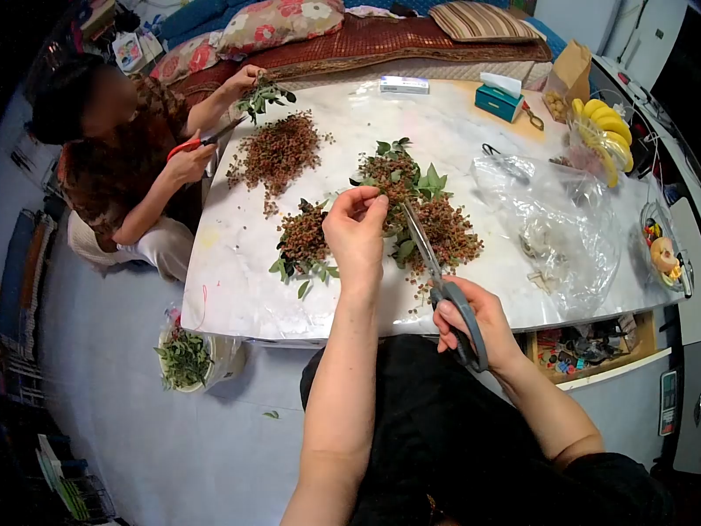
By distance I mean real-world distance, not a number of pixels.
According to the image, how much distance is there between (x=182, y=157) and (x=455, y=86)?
75.0 centimetres

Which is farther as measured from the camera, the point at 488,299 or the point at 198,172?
the point at 198,172

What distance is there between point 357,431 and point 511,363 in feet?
0.635

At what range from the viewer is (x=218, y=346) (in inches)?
27.13

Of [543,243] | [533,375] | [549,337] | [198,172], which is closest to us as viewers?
[533,375]

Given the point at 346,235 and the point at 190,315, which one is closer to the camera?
the point at 346,235

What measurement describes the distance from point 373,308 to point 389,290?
0.156 m

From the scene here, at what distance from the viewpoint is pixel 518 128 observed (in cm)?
54.9

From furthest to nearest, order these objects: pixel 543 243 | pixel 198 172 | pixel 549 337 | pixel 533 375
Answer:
pixel 549 337, pixel 198 172, pixel 543 243, pixel 533 375

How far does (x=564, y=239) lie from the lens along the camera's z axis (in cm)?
38.8

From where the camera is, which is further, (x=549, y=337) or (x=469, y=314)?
(x=549, y=337)

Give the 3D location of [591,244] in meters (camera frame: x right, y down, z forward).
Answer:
(0.388, -0.036, 0.308)

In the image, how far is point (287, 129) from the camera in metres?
0.564

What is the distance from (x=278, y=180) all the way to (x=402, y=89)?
436 millimetres

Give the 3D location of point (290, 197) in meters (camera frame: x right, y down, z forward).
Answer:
(-0.131, -0.140, 0.557)

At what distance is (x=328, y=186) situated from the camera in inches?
21.61

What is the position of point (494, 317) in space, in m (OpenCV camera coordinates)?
(0.156, 0.059, 0.260)

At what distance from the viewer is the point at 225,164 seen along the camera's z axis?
62.7 cm

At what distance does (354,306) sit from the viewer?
0.280 m

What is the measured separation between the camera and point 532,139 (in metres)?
0.530

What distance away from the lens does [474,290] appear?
0.919ft

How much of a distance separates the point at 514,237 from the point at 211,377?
2.728ft

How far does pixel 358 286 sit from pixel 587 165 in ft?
1.920
